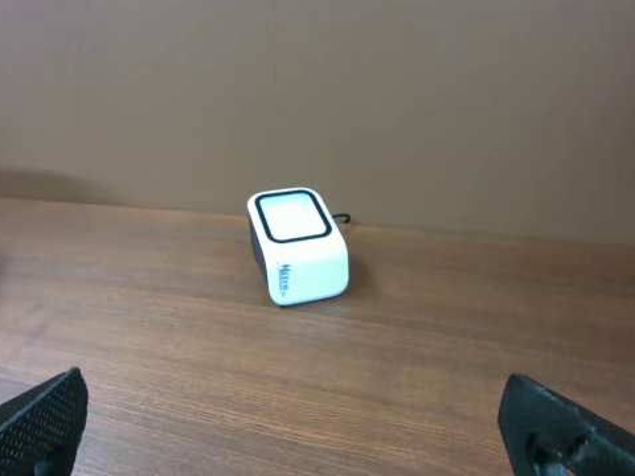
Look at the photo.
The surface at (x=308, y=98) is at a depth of 23.0 in.
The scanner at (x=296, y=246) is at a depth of 17.5 in.
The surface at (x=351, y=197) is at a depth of 25.0 in.
